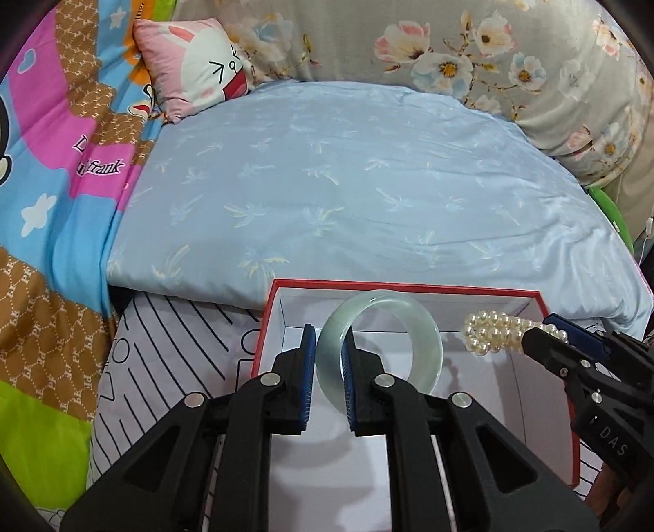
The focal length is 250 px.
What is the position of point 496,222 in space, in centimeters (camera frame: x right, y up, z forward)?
(22.5, 5.8, 27.5)

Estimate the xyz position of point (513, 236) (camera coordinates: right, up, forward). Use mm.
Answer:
(241, 37, 259)

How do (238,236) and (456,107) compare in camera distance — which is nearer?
(238,236)

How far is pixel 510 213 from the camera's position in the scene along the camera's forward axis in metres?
0.296

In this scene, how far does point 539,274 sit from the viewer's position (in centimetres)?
21.6

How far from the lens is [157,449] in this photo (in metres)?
0.043

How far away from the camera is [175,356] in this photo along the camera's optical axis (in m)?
0.178

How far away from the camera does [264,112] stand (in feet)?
1.576

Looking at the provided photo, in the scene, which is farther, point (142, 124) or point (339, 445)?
point (142, 124)

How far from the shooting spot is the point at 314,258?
8.51 inches

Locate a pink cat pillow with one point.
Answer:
[196,61]

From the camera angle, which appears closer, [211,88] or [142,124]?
[142,124]

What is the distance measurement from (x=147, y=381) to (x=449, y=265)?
0.296 meters

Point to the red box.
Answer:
(412,290)

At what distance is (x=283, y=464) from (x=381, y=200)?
274mm

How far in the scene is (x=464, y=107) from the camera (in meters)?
0.667

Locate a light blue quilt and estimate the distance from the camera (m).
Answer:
(348, 184), 0.292 m

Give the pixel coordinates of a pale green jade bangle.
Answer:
(425,332)

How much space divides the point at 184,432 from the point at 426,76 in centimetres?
98.4

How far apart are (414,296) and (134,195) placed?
364 millimetres

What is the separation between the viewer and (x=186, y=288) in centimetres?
19.2
